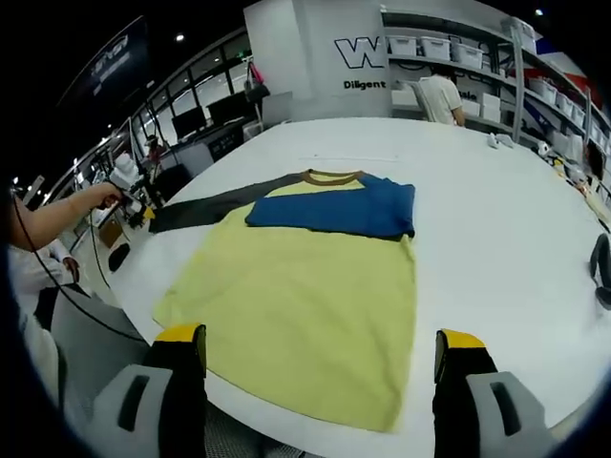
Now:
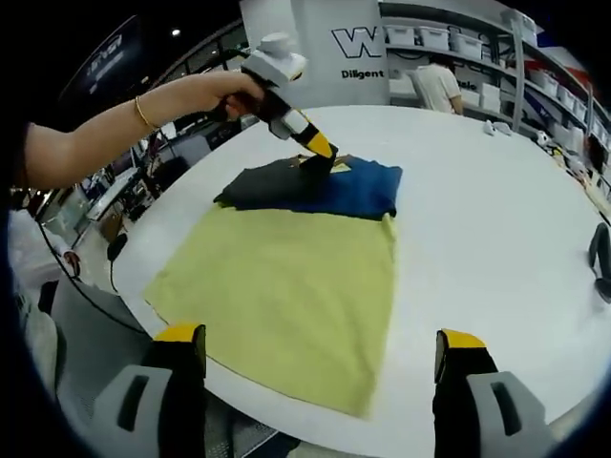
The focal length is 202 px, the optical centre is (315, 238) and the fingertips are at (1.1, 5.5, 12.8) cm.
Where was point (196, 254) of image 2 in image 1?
[207, 272]
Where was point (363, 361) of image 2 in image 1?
[387, 380]
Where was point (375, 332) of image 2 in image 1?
[399, 352]
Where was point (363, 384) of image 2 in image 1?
[388, 402]
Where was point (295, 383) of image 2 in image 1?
[317, 404]
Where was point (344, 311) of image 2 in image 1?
[365, 331]
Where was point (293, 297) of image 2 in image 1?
[314, 319]
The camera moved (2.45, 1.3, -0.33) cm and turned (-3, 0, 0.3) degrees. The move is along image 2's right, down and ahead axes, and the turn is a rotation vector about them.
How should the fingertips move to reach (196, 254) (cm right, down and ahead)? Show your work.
In image 1: (207, 272)
Lens distortion: too large to triangulate
Depth by eye: about 29.3 cm
Right of the camera: about -19.9 cm
Down from the camera: about 2.6 cm
Offset = (right, down, depth) - fingertips = (-19.9, 2.6, 29.3) - (1.1, 5.5, 12.8) = (-21.0, -2.9, 16.5) cm
Between the fingers? no
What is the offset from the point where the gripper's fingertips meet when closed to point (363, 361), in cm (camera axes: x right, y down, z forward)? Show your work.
In image 1: (387, 380)
Lens distortion: too large to triangulate
Depth by eye: about 15.5 cm
Right of the camera: about 4.3 cm
Down from the camera: about 11.1 cm
Offset = (right, down, depth) - fingertips = (4.3, 11.1, 15.5) - (1.1, 5.5, 12.8) = (3.2, 5.6, 2.7) cm
Between the fingers? no
